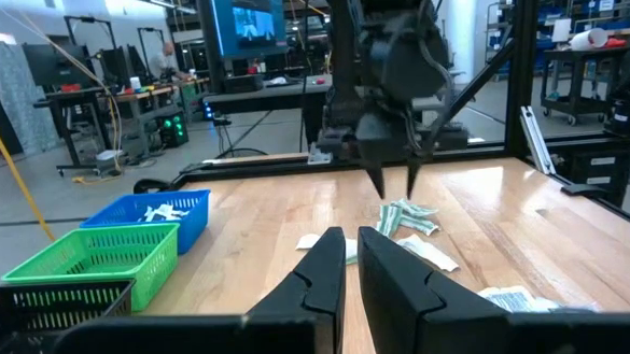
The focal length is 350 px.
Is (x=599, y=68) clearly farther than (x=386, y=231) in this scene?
Yes

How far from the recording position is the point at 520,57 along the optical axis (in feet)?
2.199

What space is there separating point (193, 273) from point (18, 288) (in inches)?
6.68

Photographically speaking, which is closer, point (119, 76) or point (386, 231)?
point (386, 231)

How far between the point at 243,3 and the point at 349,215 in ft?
3.283

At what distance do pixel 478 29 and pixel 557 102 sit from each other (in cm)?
116.5

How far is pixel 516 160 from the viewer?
0.711 m

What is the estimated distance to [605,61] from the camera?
133.22 inches

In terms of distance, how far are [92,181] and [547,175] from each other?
4.299m

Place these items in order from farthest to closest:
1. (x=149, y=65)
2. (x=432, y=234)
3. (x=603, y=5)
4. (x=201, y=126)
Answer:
(x=201, y=126), (x=149, y=65), (x=603, y=5), (x=432, y=234)

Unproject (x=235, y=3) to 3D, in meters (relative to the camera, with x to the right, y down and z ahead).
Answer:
(-0.268, -0.583, 1.168)

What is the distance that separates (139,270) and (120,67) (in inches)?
173.98

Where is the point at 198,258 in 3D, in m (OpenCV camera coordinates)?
(-0.157, 0.111, 0.469)

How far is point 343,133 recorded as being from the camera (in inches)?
17.57

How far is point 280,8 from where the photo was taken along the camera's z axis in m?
1.538

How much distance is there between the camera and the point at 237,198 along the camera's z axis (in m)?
0.668

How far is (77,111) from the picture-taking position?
434.9cm

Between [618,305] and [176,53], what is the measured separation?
4.943 m

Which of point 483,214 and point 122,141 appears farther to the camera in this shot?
point 122,141

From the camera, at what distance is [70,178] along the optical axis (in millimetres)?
4011

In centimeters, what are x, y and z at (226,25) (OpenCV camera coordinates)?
(-28.4, -48.8, 111.7)

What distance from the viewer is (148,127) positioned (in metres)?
4.399

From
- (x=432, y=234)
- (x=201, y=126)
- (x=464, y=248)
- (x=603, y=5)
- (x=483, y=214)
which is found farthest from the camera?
(x=201, y=126)
